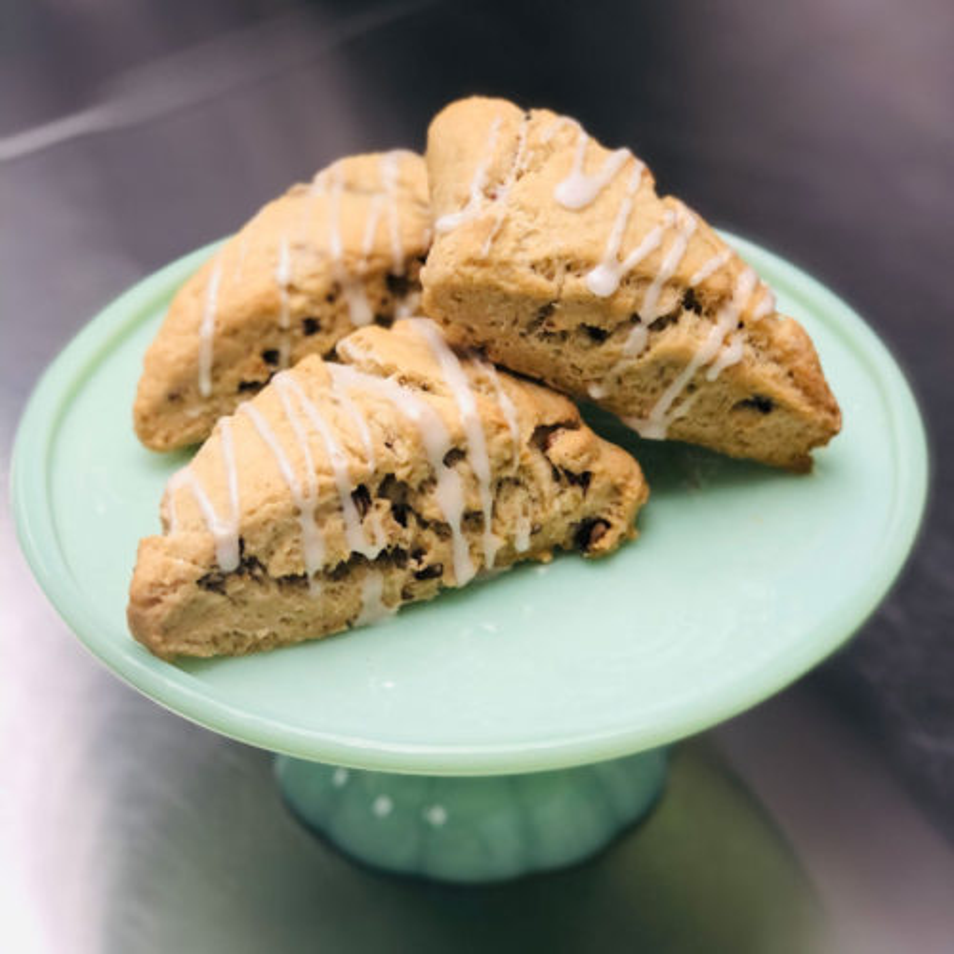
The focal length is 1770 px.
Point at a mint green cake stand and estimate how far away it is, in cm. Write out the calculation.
Pixel: (523, 643)
Opposite edges: (73, 628), (890, 582)
Apparent size = √((890 - 73)² + (628 - 582)²) = 818 px
Actual size ≈ 19.5 cm
Distance = focal length · actual size / apparent size = 1770 · 19.5 / 818 = 42.2 cm
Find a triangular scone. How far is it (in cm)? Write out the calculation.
Pixel: (369, 495)
Opposite edges: (136, 571), (590, 430)
Apparent size = √((590 - 136)² + (571 - 430)²) = 475 px
Actual size ≈ 11.3 cm
Distance = focal length · actual size / apparent size = 1770 · 11.3 / 475 = 42.1 cm
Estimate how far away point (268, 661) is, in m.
0.411
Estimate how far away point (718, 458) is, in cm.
45.9
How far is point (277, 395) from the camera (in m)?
0.430
